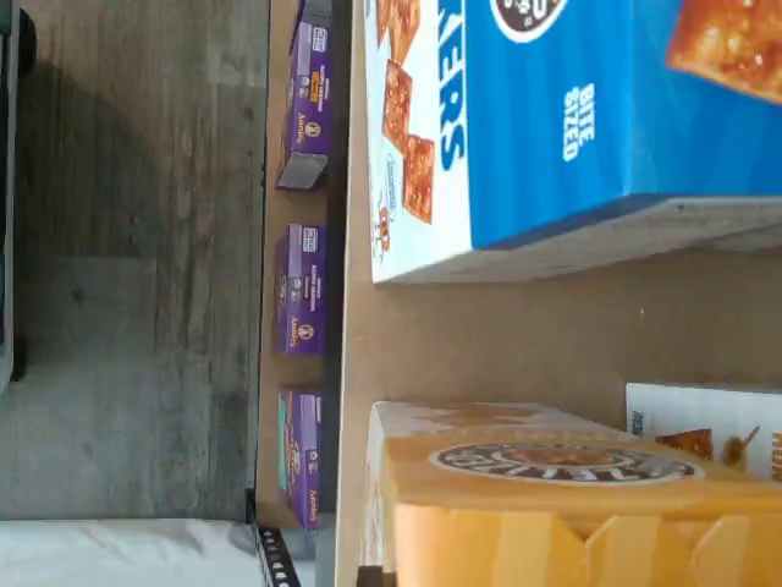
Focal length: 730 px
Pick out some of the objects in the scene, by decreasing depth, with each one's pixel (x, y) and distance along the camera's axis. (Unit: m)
- purple box: [306, 136]; 0.786 m
- purple box: [299, 259]; 0.776 m
- purple box: [302, 424]; 0.772 m
- white snack box: [725, 415]; 0.282 m
- blue cracker box: [508, 140]; 0.174 m

